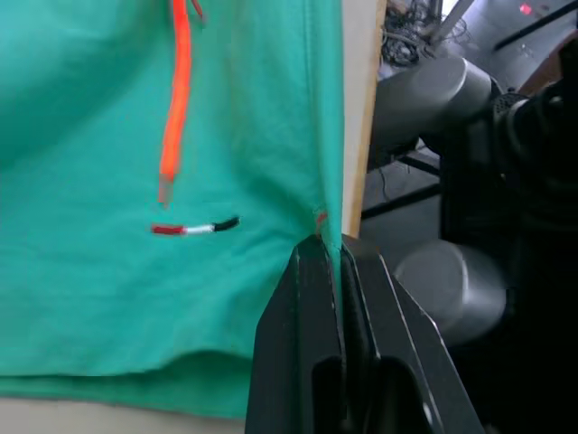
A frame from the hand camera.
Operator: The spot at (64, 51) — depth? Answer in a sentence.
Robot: The picture puts the spot at (64, 51) at a depth of 13.0 cm.
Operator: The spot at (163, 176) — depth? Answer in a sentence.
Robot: The picture puts the spot at (163, 176) at a depth of 13.0 cm.
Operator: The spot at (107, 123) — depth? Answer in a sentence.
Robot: The picture puts the spot at (107, 123) at a depth of 13.7 cm.
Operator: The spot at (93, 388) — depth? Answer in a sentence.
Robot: The picture puts the spot at (93, 388) at a depth of 10.9 cm.
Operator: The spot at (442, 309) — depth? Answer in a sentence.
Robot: The picture puts the spot at (442, 309) at a depth of 30.0 cm.
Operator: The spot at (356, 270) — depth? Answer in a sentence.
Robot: The picture puts the spot at (356, 270) at a depth of 7.2 cm.
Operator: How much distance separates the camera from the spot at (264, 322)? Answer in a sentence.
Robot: In this image, the depth of the spot at (264, 322) is roughly 6.7 cm.
